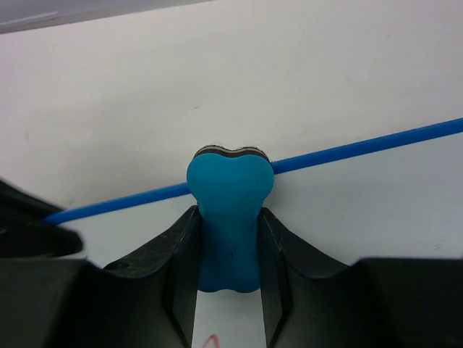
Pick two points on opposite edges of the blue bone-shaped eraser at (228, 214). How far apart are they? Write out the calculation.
Actual size ≈ 6.7 cm
Edge pixels: (227, 288), (230, 150)
Size in pixels = √((230 − 227)² + (288 − 150)²) = 138 px
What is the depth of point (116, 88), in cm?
38.0
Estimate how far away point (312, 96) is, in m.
0.313
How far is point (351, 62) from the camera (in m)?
0.315
